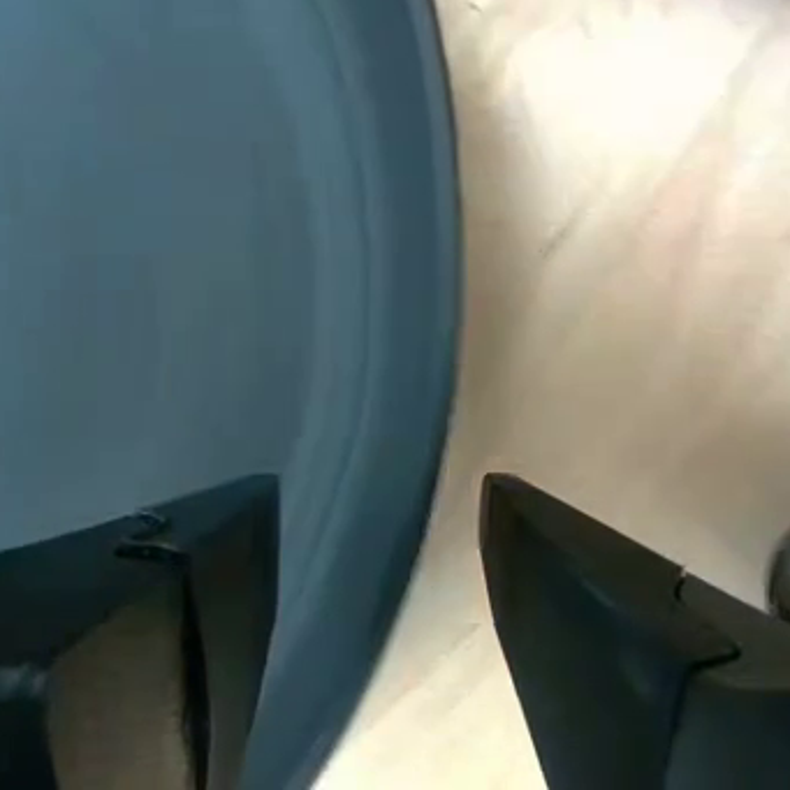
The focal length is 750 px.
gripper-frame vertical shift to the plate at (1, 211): up: 3.7cm
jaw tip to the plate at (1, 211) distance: 8.6cm
